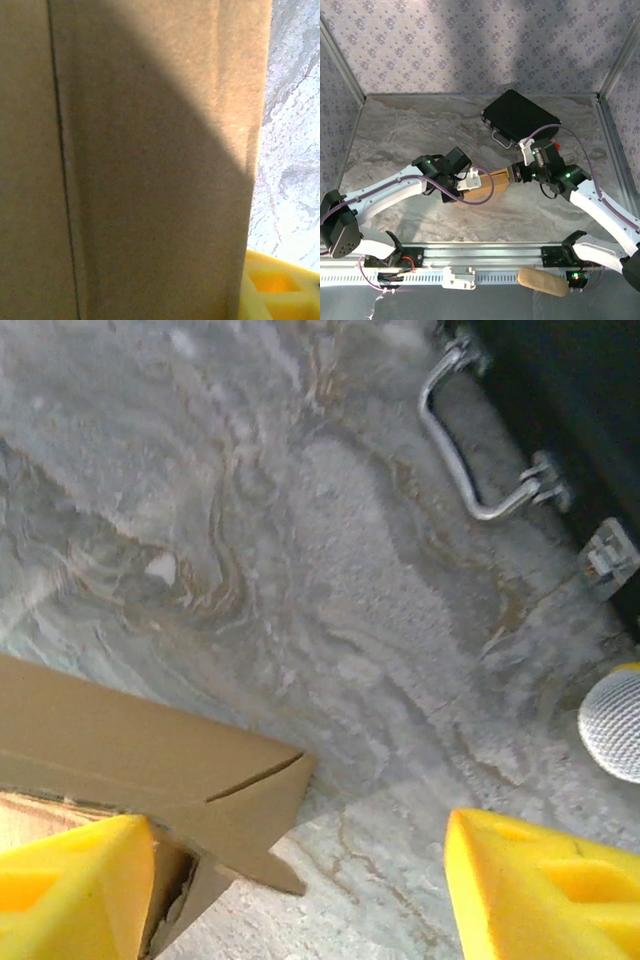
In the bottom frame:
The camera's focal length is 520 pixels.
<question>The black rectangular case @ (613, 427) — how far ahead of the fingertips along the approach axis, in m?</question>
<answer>0.170 metres</answer>
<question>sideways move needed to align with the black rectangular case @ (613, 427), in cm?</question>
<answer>right 13.7 centimetres</answer>
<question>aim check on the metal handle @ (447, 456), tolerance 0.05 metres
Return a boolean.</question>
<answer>false</answer>
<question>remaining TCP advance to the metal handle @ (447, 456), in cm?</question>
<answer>24.3 centimetres</answer>
